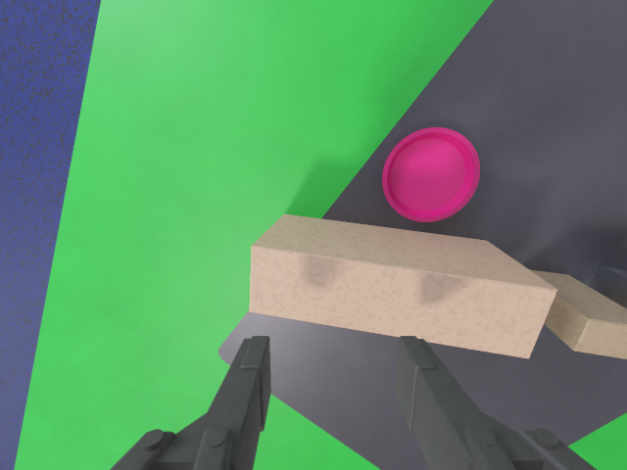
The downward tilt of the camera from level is 71 degrees.
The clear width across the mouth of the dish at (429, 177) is 5.7 cm.
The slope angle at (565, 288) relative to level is 90 degrees.
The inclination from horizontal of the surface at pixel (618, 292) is 90 degrees.
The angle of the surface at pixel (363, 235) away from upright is 0 degrees.
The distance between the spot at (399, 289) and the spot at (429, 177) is 9.4 cm.
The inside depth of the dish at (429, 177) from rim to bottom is 0.7 cm.
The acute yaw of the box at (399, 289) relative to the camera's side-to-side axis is 6 degrees.
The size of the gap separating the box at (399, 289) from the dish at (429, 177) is 1.0 cm.
